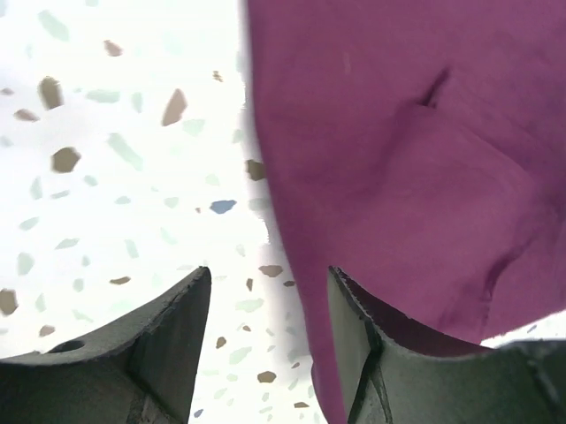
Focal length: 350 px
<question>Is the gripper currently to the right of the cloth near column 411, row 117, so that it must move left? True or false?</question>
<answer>false</answer>
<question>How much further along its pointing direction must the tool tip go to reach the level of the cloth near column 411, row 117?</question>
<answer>159 millimetres from the fingertips.</answer>
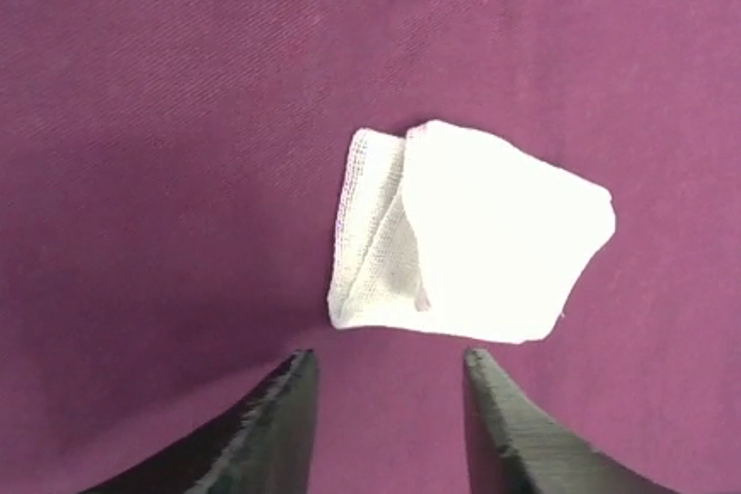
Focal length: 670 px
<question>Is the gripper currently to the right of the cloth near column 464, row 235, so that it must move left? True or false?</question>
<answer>false</answer>
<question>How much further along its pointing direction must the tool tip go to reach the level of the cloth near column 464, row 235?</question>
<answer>39 millimetres from the fingertips.</answer>
